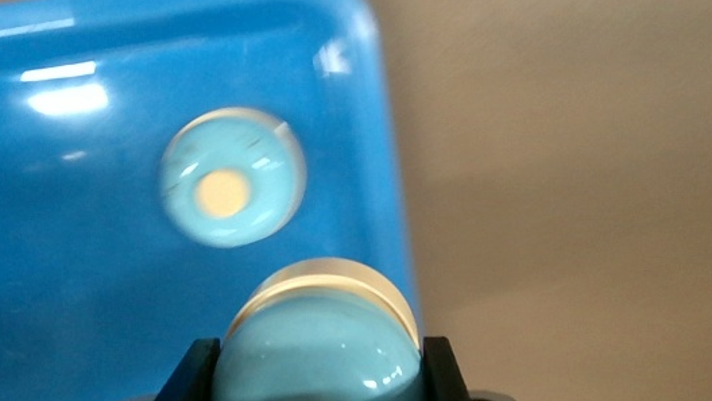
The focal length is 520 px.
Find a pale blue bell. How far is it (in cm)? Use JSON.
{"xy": [324, 349], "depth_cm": 13.1}
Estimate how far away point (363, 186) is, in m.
0.23
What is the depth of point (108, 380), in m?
0.27
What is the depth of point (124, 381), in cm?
27.3
